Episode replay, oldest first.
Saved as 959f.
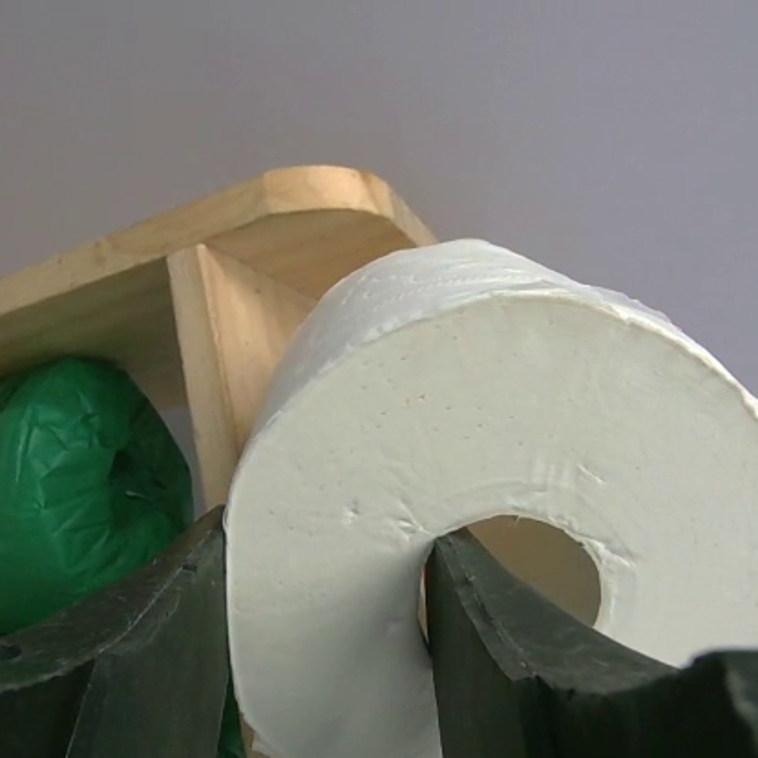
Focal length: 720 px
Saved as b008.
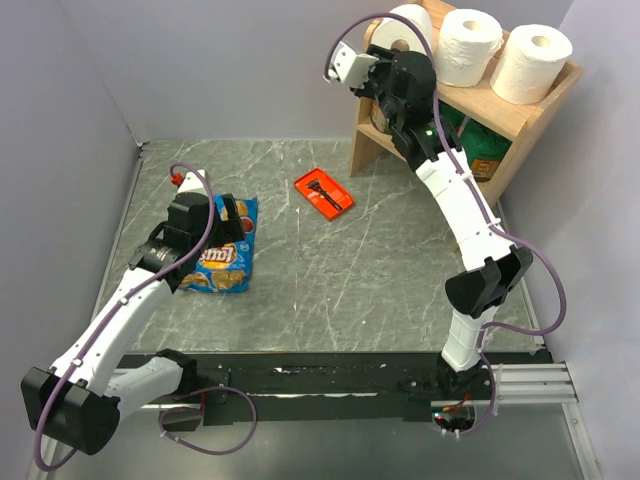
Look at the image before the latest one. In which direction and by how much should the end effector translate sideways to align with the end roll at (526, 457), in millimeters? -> right by 35 millimetres
